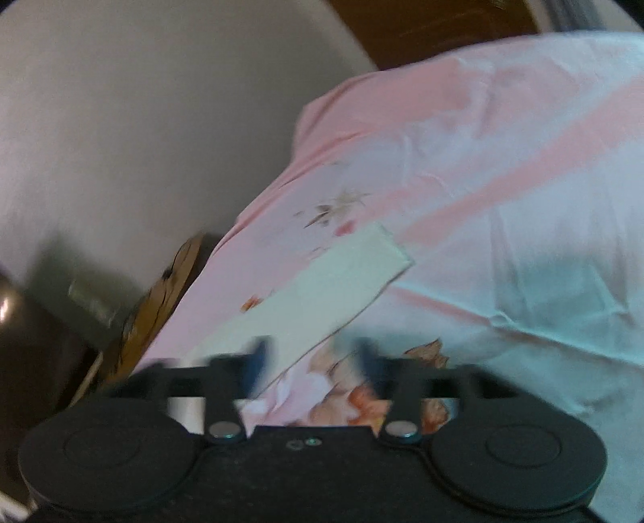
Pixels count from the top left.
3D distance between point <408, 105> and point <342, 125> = 114 mm
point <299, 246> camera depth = 268 mm
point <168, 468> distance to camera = 40 mm
